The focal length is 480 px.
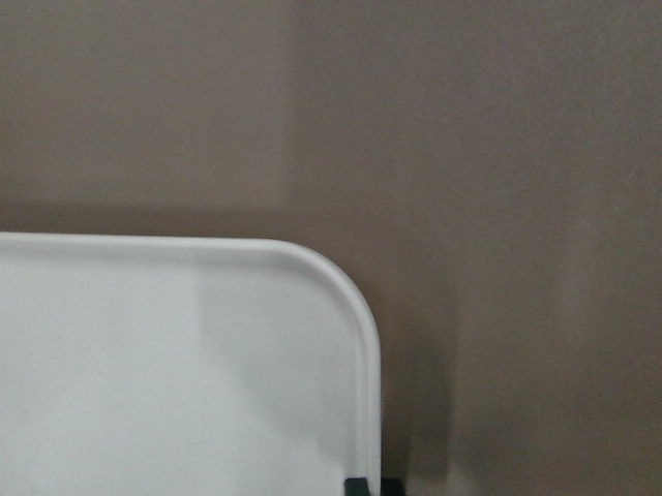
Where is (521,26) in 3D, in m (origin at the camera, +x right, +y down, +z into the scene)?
(0.049, -0.057, 0.123)

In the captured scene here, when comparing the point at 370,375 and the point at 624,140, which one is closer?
the point at 624,140

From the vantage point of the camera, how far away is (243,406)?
0.149 metres

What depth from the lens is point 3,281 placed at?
158mm

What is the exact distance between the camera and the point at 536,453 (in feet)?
0.449

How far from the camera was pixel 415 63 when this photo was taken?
0.134 meters

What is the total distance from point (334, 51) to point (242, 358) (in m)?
0.098

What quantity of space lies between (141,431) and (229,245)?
0.223ft

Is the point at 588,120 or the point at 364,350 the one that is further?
the point at 364,350

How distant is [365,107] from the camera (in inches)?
5.56

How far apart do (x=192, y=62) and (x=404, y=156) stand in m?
0.080

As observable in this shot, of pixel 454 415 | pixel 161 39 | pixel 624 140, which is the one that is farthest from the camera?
pixel 161 39

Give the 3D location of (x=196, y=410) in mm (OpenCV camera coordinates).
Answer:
(-43, 52, 151)

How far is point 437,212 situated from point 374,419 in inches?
2.55

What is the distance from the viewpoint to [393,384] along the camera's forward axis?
149 mm

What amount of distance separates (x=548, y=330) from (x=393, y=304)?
0.044 m

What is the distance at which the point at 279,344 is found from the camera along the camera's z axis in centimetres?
14.8

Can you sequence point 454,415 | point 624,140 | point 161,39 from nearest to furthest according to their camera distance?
point 624,140 < point 454,415 < point 161,39

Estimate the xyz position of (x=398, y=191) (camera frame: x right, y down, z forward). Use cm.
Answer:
(2.0, -1.6, 14.1)

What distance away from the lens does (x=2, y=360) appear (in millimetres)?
159

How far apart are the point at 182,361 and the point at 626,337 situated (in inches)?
5.03

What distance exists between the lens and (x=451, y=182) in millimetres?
135

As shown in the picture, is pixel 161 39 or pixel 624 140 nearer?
pixel 624 140
